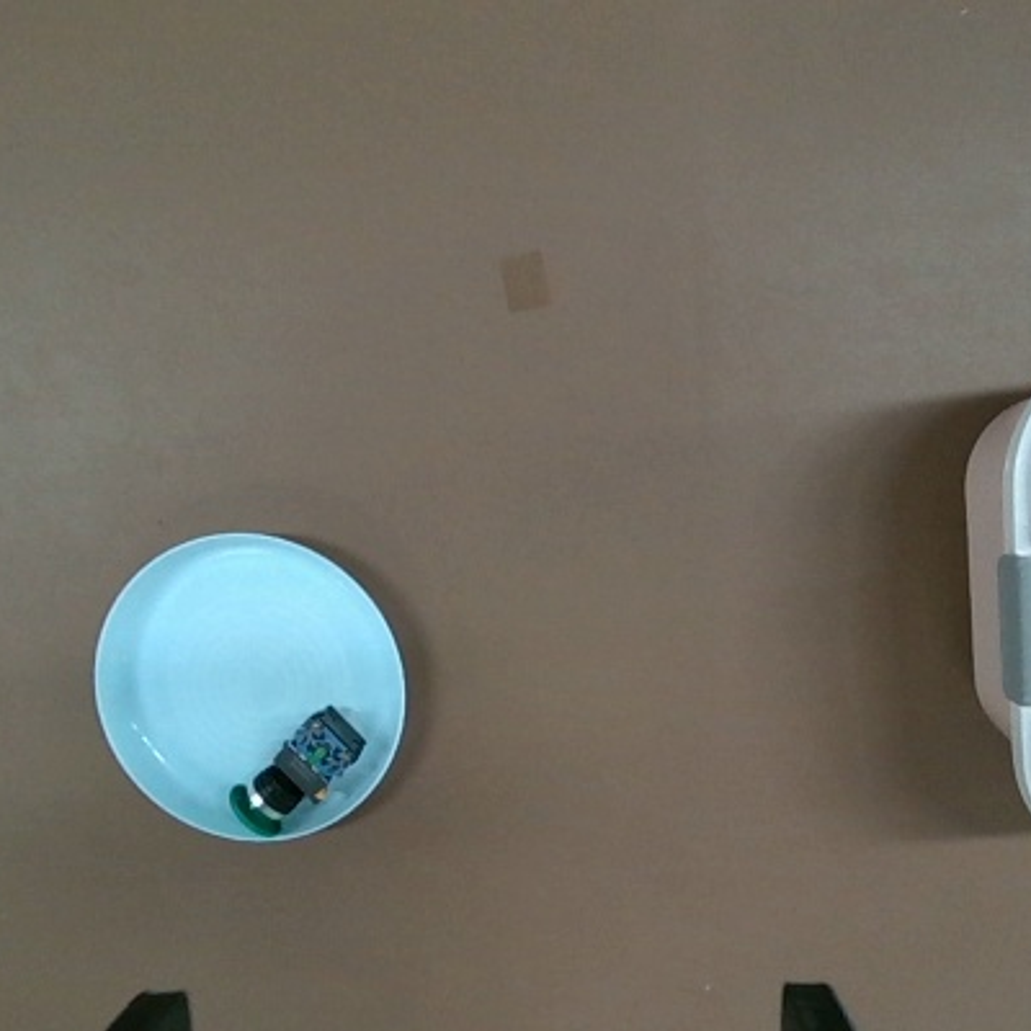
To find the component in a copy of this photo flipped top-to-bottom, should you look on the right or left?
Left
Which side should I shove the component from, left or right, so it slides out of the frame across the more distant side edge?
Left
